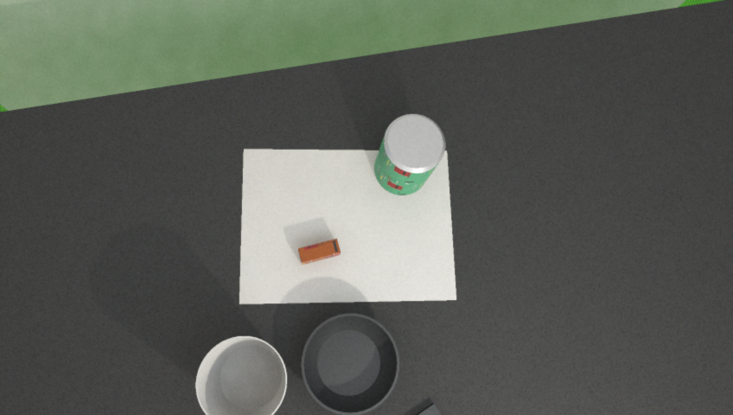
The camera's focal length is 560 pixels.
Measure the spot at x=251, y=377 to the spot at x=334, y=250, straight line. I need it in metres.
0.183
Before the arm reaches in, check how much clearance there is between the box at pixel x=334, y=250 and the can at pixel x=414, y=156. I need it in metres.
0.096
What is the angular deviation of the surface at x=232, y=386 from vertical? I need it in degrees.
90
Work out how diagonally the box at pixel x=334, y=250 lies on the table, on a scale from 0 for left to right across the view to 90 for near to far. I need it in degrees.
16
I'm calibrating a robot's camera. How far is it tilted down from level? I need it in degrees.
75
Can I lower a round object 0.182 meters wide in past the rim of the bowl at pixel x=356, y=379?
nope
